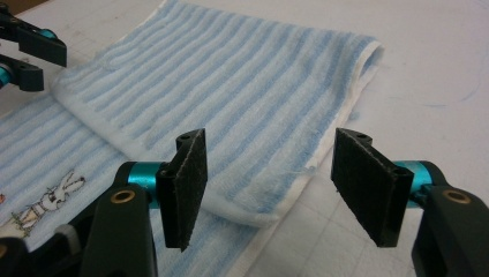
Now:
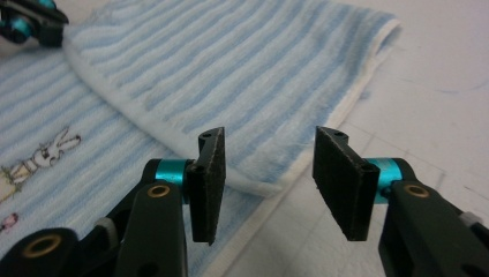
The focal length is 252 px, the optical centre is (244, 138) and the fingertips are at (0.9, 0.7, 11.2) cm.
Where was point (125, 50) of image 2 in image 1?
[124, 91]
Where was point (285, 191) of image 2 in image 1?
[280, 219]
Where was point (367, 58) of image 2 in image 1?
[351, 81]
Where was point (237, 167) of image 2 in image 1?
[234, 199]
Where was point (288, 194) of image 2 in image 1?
[284, 222]
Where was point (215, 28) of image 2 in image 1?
[207, 63]
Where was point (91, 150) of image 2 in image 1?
[95, 190]
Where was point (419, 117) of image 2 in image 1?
[409, 133]
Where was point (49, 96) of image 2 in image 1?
[55, 140]
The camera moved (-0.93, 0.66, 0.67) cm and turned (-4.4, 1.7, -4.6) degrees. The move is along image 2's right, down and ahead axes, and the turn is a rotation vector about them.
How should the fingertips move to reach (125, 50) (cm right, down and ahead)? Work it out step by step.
In image 1: (124, 91)
Lens distortion: small
Corrected for the turn = (124, 91) rotated by (4.4, -1.7, 4.6) degrees = (117, 60)
Parallax in y = 60 - 50 = 10 px
Pixels from centre = 60 - 138 = -78 px
Depth = (focal length · move down - pixels from centre · move ahead) / parallax = (252 · 0.66 - (-78) · 0.67) / 10 = (166.32 - (-52.26)) / 10 = 218.58 / 10 = 21.9 cm
Right of the camera = (x - centre x) · depth / focal length = (125 - 244) · 21.9 / 252 = -10.3 cm
Down from the camera = (y - centre y) · depth / focal length = (50 - 138) · 21.9 / 252 = -7.6 cm
Offset = (right, down, depth) - fingertips = (-10.3, -7.6, 21.9) - (0.9, 0.7, 11.2) = (-11.2, -8.3, 10.7) cm
Between the fingers? no
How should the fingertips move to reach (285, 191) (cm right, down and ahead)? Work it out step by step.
In image 1: (280, 219)
Lens distortion: small
Corrected for the turn = (280, 219) rotated by (4.4, -1.7, 4.6) degrees = (266, 200)
Parallax in x = 266 - 285 = -19 px
Pixels from centre = 266 - 244 = 22 px
Depth = (focal length · move right - pixels from centre · move ahead) / parallax = (252 · (-0.93) - 22 · 0.67) / (-19) = (-234.36 - 14.74) / (-19) = -249.1 / (-19) = 13.1 cm
Right of the camera = (x - centre x) · depth / focal length = (285 - 244) · 13.1 / 252 = 2.1 cm
Down from the camera = (y - centre y) · depth / focal length = (191 - 138) · 13.1 / 252 = 2.8 cm
Offset = (right, down, depth) - fingertips = (2.1, 2.8, 13.1) - (0.9, 0.7, 11.2) = (1.2, 2.1, 1.9) cm
Between the fingers? no
